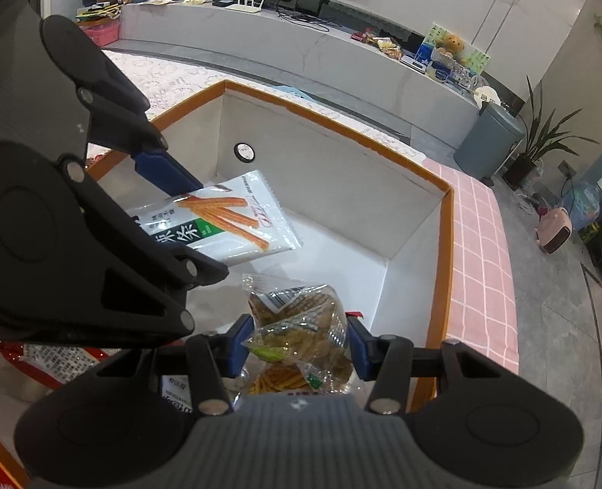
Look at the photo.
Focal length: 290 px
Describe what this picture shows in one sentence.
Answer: Black robotic grippers with blue tips reach into a white box with brown edges that holds packaged snacks, in a room with a grey floor, a potted plant and a bin.
camera to the point at <457, 221> distance pls
Answer: 37.9 cm
Looking at this photo, is the point at <350, 436> farther from the camera than the pink checked cloth at <484, 263>? Yes or no?
Answer: no
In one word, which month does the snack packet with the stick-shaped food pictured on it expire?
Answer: Unknown
How far off is the point at <313, 226> from whoever took this picture?
Answer: 29.2 cm
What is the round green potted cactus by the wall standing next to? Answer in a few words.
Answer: It's a long-leaved plant, beside a bin.
